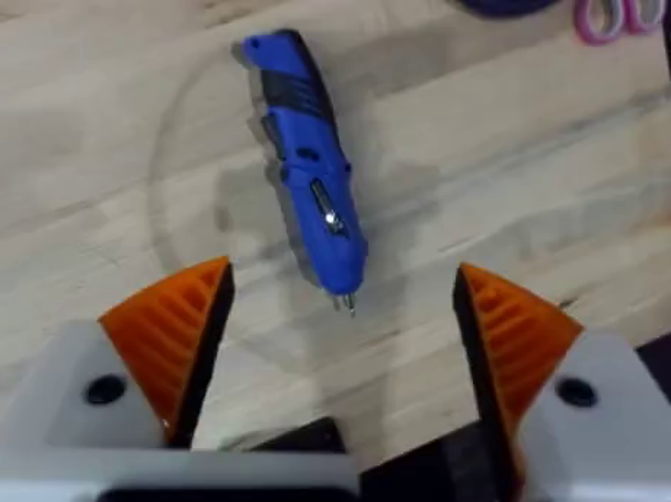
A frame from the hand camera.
What is the length of the blue screwdriver @ (300, 128) at its widest or tallest, whichever is longer? 20.1 cm
check: width of the blue screwdriver @ (300, 128) < 2 cm? no
